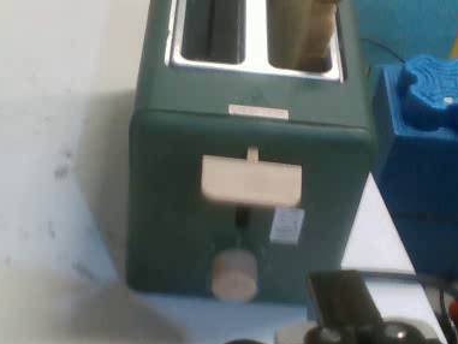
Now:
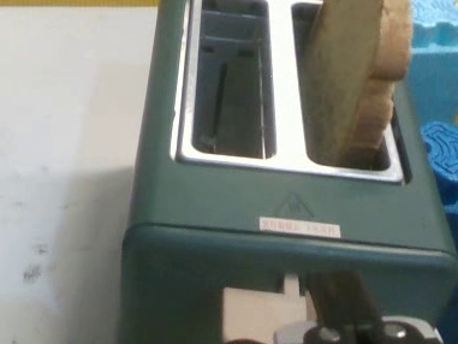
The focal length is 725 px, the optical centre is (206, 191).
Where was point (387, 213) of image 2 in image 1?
[325, 102]
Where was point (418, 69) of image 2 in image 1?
[413, 6]
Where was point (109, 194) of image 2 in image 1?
[123, 110]
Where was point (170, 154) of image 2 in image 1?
[164, 61]
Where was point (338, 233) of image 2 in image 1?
[286, 116]
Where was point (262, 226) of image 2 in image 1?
[231, 111]
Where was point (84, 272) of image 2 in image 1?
[103, 171]
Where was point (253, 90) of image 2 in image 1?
[237, 18]
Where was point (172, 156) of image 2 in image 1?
[166, 62]
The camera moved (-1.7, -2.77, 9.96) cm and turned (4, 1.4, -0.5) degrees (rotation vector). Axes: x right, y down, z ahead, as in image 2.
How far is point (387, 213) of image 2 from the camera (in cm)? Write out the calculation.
Match in image 1: (325, 102)
Lens distortion: small
With the camera's turn undone = (325, 102) rotated by (-4, -1.4, 0.5) degrees = (307, 154)
Shift in x = 307 - 387 = -80 px
Pixels from centre = 307 - 206 = 101 px
Depth = (focal length * move right - pixels from centre * move ahead) / shift = (725 * (-1.7) - 101 * 9.96) / (-80) = (-1232.5 - 1005.96) / (-80) = -2238.46 / (-80) = 28.0 cm
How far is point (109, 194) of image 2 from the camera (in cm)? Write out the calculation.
Match in image 1: (123, 110)
Lens distortion: small
With the camera's turn undone = (123, 110) rotated by (-4, -1.4, 0.5) degrees = (106, 160)
Shift in y = 160 - 194 = -34 px
Pixels from centre = 160 - 191 = -31 px
Depth = (focal length * move down - pixels from centre * move ahead) / shift = (725 * (-2.77) - (-31) * 9.96) / (-34) = (-2008.25 - (-308.76)) / (-34) = -1699.49 / (-34) = 50.0 cm
